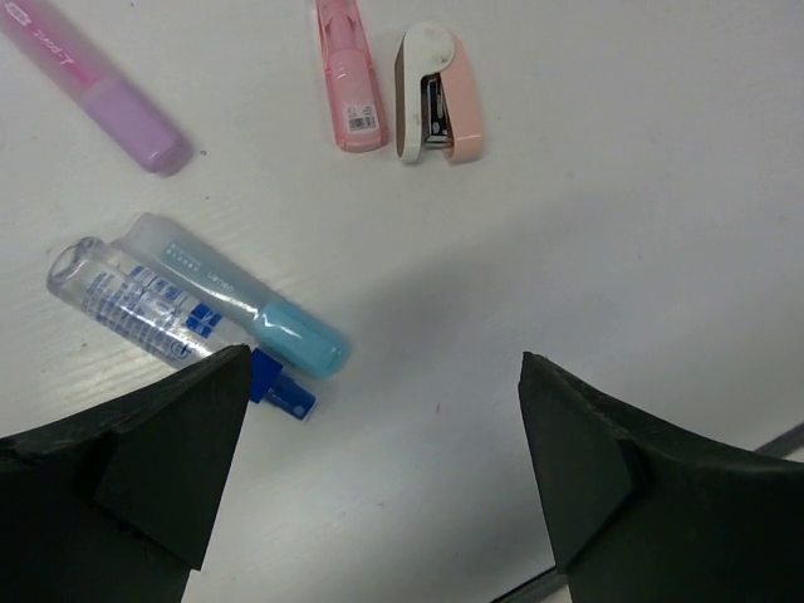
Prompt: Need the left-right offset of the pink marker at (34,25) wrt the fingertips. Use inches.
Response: 6.4 in to the left

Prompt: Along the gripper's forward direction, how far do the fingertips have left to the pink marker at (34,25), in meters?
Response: 0.156 m

